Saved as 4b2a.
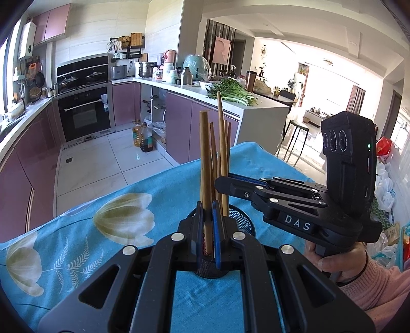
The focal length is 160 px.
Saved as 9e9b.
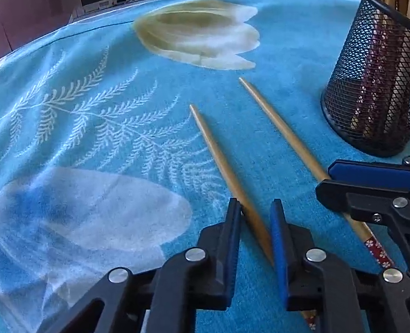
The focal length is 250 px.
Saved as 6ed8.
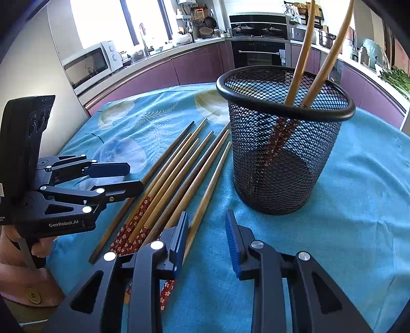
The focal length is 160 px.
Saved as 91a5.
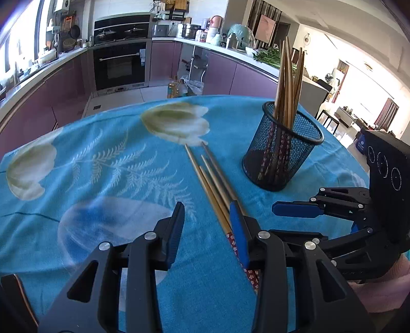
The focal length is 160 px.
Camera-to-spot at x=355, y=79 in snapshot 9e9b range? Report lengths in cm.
13.1 cm.
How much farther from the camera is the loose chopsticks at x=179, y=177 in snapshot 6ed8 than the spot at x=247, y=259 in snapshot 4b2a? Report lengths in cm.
10.3 cm.
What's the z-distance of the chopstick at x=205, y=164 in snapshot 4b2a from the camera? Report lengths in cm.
13.2 cm.
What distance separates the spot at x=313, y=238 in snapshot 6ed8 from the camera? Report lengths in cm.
10.2 cm.
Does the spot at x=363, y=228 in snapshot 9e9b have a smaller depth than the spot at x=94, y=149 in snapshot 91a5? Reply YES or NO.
YES.
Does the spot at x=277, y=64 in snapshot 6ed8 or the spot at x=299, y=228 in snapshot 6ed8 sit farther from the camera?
The spot at x=277, y=64 in snapshot 6ed8.
